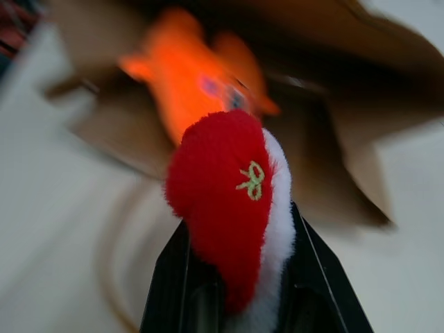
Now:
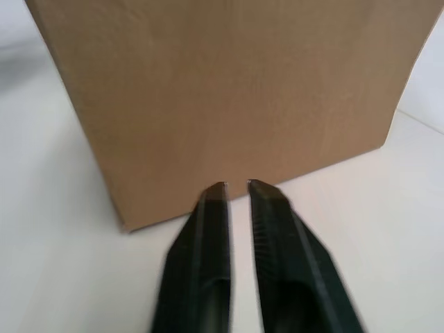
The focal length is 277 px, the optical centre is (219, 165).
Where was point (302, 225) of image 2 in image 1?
on the gripper
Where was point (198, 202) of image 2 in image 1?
on the gripper
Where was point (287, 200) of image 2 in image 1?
on the gripper
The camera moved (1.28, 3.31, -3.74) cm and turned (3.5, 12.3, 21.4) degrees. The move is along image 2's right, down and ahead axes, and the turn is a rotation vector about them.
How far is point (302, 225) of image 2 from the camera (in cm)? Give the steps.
Match in image 1: it moves with the camera, so can't triangulate
Depth: about 7.1 cm
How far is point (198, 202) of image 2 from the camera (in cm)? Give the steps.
Match in image 1: it moves with the camera, so can't triangulate
Depth: about 7.8 cm
